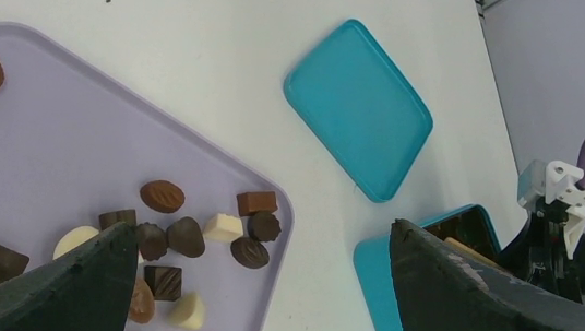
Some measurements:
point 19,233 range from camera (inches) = 12.5
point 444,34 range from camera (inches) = 30.2
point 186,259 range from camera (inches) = 15.3
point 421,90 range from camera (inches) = 26.7
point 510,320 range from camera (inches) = 3.0
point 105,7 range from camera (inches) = 16.3
